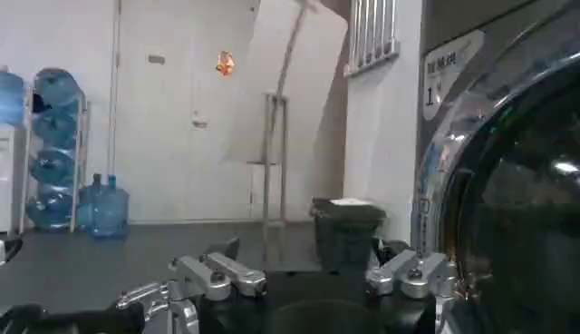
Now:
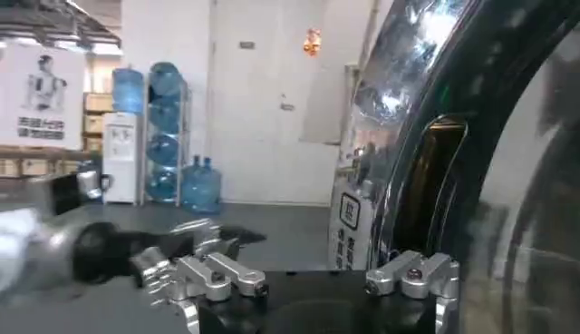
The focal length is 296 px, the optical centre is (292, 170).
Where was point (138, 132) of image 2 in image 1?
[16, 146]
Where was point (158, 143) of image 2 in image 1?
[47, 160]
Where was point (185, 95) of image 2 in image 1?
[83, 108]
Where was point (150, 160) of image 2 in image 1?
[34, 180]
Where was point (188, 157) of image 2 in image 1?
[84, 176]
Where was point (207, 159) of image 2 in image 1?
[111, 177]
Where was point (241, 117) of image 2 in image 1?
[149, 133]
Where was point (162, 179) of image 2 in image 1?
[51, 201]
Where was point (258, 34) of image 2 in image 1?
[169, 49]
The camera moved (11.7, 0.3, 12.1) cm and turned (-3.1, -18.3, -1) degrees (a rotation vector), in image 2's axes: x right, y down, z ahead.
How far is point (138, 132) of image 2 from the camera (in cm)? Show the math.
In image 1: (16, 146)
Lens distortion: small
Without the rotation = (16, 146) rotated by (3.1, 18.3, 1) degrees = (155, 133)
Shift in x = 155 - 138 = 17 px
Pixels from centre = 155 - 292 = -137 px
Depth = (focal length × move right - pixels from centre × move ahead) / shift = (296 × 11.7 - (-137) × 12.1) / 17 = (3463.2 - (-1657.7)) / 17 = 5120.9 / 17 = 301.2 cm
